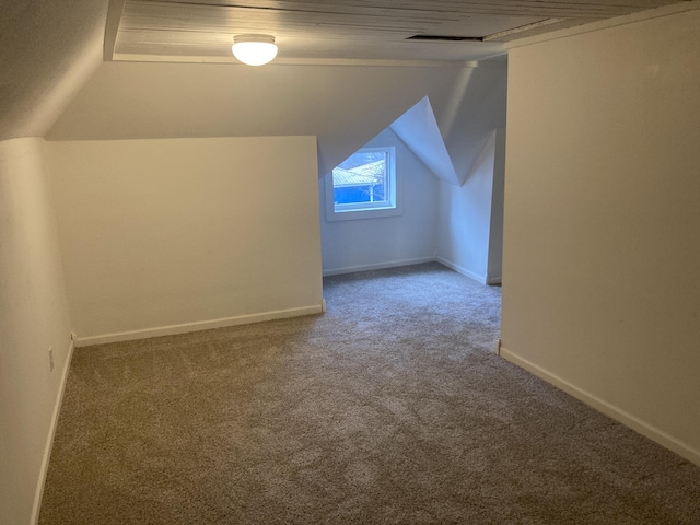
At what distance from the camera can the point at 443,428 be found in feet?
8.73

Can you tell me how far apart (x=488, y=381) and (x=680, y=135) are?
5.21 ft

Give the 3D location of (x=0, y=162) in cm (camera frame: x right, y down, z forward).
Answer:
(-141, -40, 224)

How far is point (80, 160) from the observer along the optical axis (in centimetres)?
355

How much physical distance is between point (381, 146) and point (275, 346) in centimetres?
249

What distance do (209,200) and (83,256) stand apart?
90 centimetres

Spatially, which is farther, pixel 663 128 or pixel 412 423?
pixel 412 423

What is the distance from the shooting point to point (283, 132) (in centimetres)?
389

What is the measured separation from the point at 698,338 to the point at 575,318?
654 millimetres

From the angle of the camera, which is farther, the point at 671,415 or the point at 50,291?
the point at 50,291

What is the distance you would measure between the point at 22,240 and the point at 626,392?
9.47 feet

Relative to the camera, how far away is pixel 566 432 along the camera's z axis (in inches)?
102

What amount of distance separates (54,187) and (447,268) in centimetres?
358

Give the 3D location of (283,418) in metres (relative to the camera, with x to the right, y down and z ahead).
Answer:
(-0.33, 0.79, 2.79)

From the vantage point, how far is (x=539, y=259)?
303cm

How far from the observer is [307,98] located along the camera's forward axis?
356cm

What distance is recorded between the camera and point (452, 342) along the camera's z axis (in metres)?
3.68

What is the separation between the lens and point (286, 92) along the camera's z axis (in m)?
3.45

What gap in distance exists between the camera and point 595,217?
2641 millimetres

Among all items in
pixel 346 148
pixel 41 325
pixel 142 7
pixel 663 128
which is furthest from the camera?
pixel 346 148

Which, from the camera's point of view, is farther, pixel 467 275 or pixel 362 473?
pixel 467 275

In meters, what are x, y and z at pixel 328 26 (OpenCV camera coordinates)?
(-0.08, -0.94, 2.21)

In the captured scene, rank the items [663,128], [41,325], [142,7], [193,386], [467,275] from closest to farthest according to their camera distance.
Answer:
[142,7] < [663,128] < [41,325] < [193,386] < [467,275]
